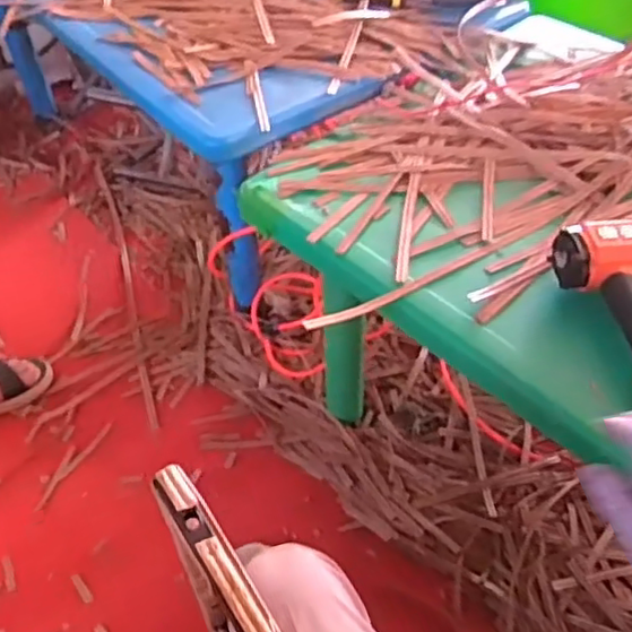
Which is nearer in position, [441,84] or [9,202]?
[441,84]

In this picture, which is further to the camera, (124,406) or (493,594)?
(124,406)

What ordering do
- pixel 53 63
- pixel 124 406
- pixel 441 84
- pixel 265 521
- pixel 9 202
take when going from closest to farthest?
pixel 441 84 → pixel 265 521 → pixel 124 406 → pixel 9 202 → pixel 53 63

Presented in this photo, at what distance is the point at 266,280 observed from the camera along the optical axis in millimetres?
1414

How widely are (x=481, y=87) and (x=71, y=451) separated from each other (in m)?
0.835

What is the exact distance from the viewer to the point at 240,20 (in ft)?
3.546

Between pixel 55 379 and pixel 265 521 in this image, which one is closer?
pixel 265 521

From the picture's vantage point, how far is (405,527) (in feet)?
3.395

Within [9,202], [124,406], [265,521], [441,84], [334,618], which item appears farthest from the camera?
[9,202]

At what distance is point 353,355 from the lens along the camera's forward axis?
1056 mm

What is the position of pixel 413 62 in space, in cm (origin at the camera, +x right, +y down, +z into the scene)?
(13.1, -34.2, 100.1)

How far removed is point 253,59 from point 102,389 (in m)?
0.609

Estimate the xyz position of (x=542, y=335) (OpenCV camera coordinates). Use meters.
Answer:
(0.212, 0.019, 0.679)

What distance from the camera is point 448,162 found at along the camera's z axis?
0.864m

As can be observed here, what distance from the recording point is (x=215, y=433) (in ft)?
3.870

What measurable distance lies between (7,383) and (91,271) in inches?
13.20

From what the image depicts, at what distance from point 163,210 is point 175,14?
513 mm

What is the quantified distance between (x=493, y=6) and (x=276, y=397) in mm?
694

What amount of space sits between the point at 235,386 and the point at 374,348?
0.252 m

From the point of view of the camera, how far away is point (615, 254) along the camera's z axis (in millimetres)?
668

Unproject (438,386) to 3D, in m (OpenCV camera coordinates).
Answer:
(0.204, 0.119, 1.205)

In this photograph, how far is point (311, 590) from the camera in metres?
0.559

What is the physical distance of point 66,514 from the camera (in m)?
1.082
